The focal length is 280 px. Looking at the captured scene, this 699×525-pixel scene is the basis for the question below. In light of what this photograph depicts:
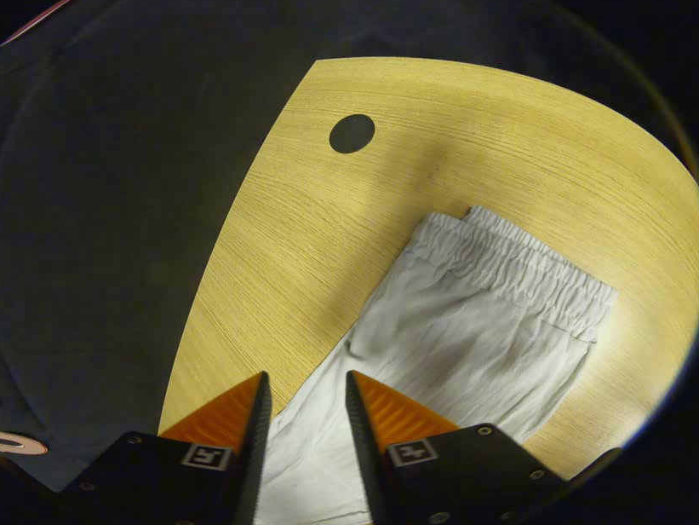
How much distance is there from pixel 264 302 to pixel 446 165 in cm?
24.7

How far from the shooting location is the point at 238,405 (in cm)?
10.0

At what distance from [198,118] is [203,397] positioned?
46.3cm

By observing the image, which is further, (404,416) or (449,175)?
(449,175)

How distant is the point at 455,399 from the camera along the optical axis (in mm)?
168

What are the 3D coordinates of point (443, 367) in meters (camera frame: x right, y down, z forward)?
(0.071, 0.085, 0.178)

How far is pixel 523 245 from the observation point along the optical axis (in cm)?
16.3

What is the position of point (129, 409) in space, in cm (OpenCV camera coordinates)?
(-43.2, 35.8, 34.5)

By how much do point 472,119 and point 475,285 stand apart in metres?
0.165

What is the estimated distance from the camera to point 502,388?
0.500 feet

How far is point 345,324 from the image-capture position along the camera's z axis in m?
0.240

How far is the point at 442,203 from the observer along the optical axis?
0.210 m

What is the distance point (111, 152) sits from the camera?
17.3cm

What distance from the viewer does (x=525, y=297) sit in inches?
6.20

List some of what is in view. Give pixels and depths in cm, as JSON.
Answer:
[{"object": "gathered elastic waist", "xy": [518, 265], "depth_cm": 16.3}, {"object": "white trousers", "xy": [476, 330], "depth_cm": 17.2}]

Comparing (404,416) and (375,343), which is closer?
(404,416)

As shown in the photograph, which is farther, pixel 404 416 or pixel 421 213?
pixel 421 213

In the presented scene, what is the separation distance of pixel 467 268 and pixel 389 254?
70 millimetres
